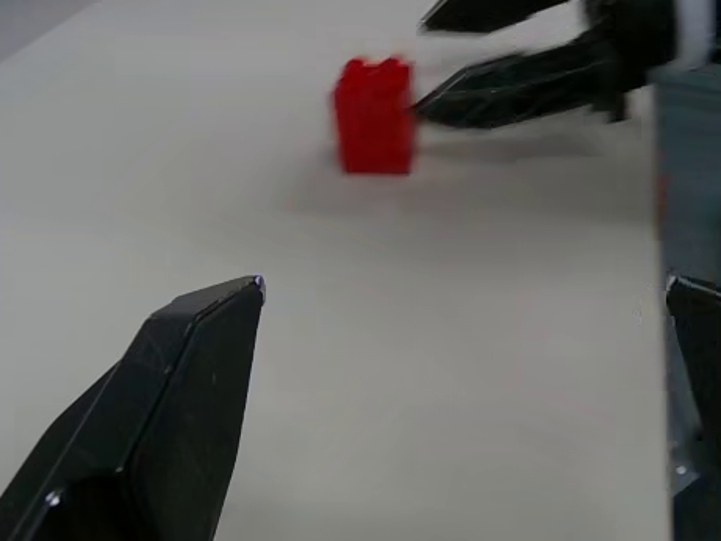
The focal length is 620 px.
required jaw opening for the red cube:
32 mm
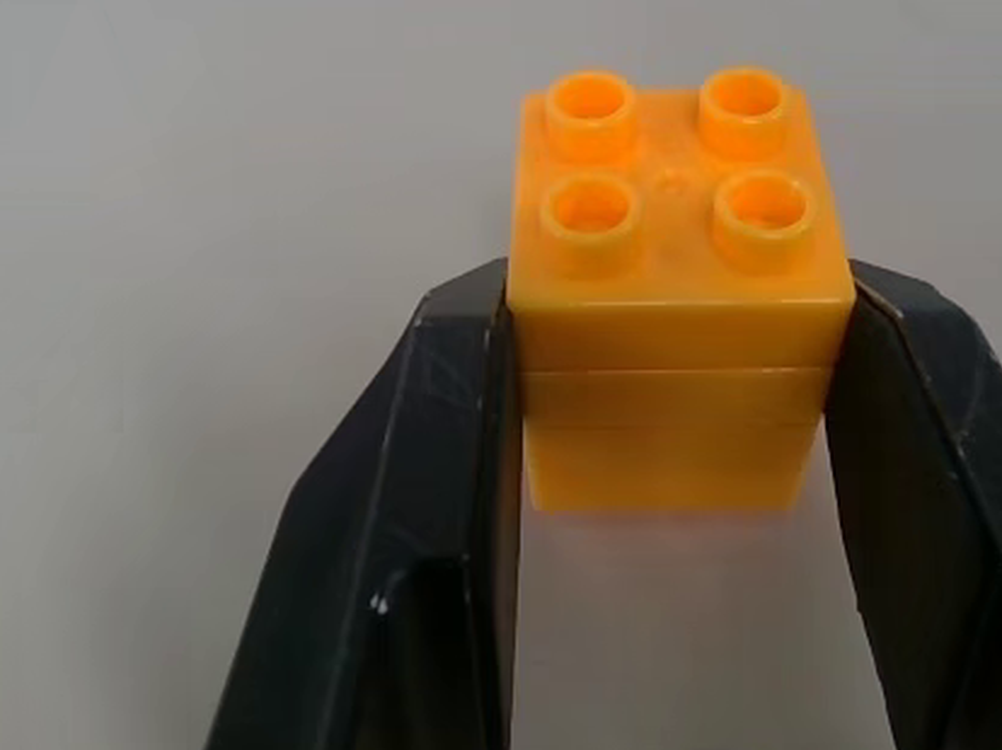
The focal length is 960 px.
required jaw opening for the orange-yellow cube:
29 mm
